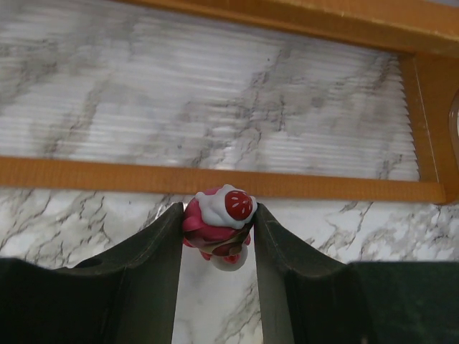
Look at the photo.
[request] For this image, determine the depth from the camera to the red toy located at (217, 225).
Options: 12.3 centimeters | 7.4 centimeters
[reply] 12.3 centimeters
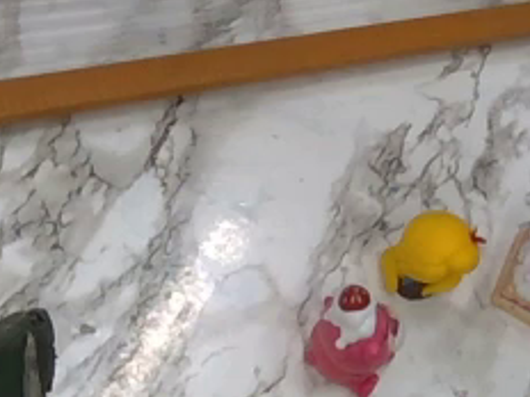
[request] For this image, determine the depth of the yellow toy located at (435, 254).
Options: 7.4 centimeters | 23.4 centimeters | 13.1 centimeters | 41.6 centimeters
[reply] 41.6 centimeters
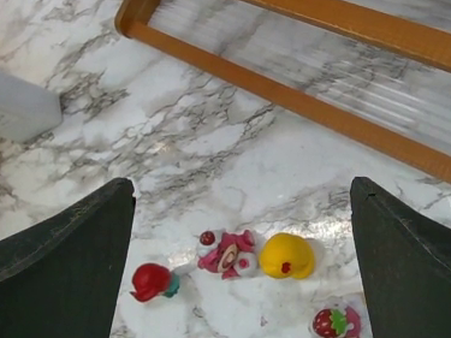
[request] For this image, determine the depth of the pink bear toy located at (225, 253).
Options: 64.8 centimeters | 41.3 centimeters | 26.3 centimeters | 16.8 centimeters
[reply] 41.3 centimeters
